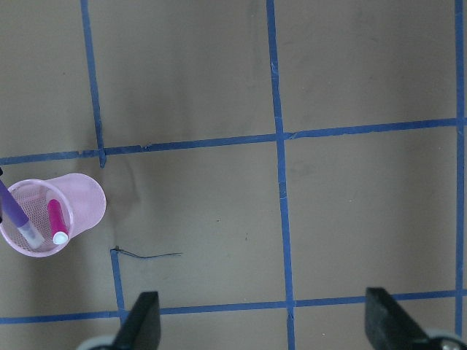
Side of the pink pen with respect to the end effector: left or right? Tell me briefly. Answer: Left, that's it.
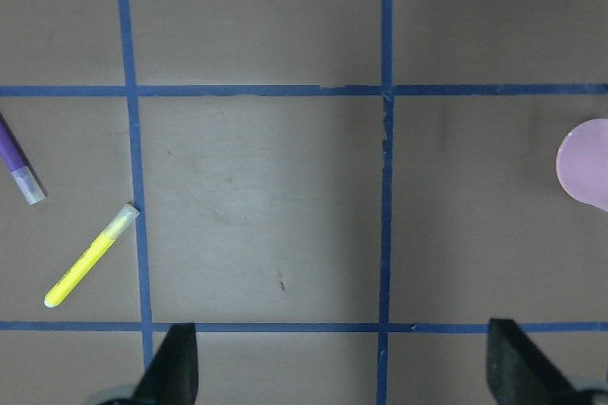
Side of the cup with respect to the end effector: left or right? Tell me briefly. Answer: Right, that's it.
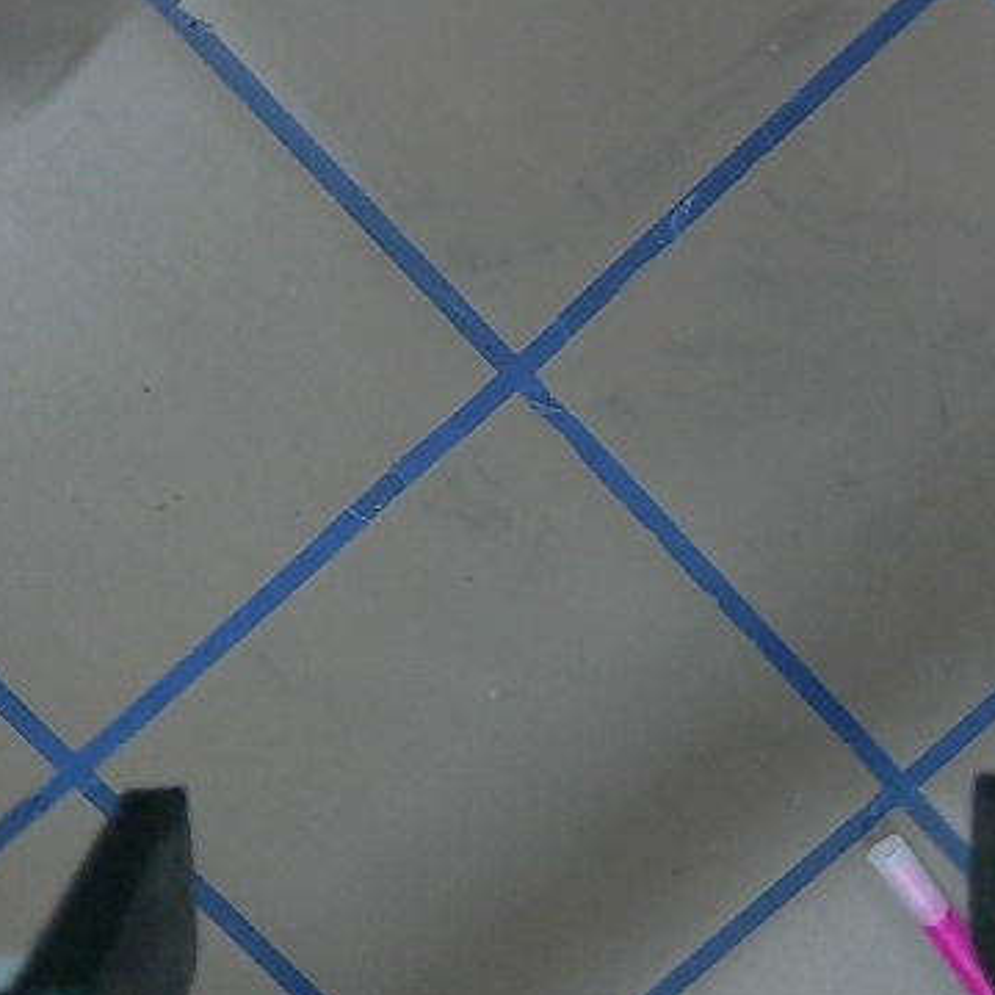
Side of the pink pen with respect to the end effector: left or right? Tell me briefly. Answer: Right, that's it.
